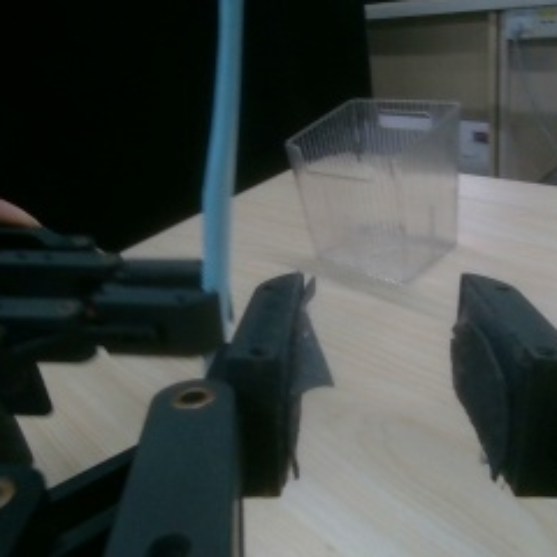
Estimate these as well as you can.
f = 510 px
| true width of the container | 12.2 cm |
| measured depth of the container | 37.4 cm |
